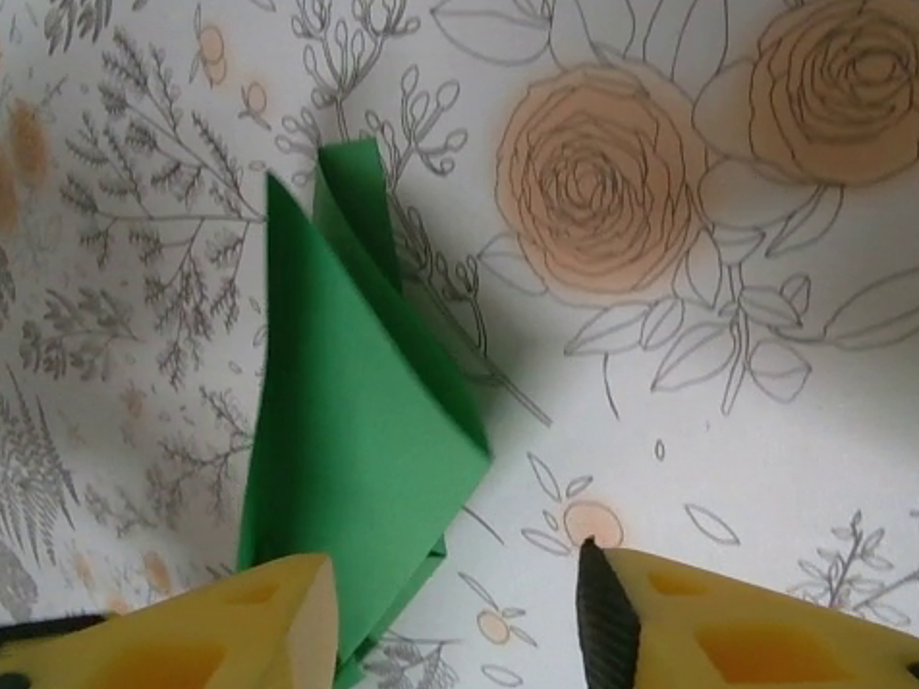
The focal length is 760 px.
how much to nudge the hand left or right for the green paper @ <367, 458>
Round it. 2cm left
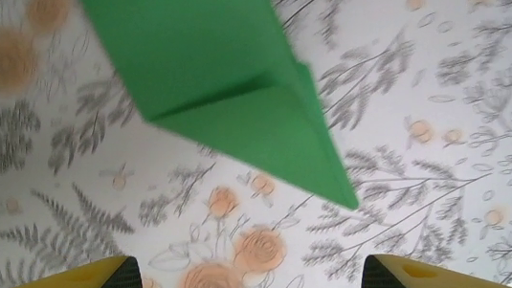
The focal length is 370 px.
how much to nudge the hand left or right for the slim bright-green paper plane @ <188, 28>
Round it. 3cm left
